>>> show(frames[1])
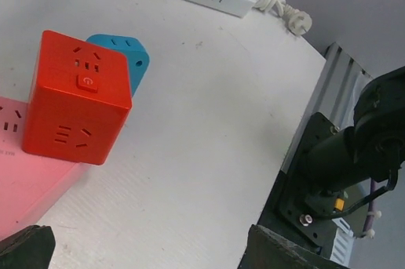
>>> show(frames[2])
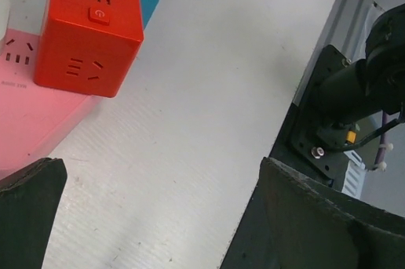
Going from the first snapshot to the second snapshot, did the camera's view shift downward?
yes
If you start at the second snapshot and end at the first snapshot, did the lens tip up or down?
up
